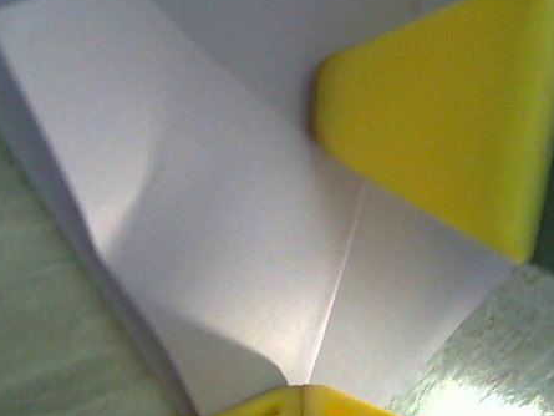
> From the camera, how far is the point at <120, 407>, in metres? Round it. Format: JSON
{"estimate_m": 0.07}
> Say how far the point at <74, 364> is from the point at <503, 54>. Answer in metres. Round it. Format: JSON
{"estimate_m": 0.07}
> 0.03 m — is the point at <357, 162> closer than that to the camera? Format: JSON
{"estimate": false}
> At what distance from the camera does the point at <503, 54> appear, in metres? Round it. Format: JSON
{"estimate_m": 0.06}
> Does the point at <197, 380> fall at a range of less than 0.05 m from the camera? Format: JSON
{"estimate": false}
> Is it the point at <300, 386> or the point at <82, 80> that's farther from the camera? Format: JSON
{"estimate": "point at <300, 386>"}
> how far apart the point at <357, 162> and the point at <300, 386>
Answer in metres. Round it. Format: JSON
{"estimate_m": 0.04}
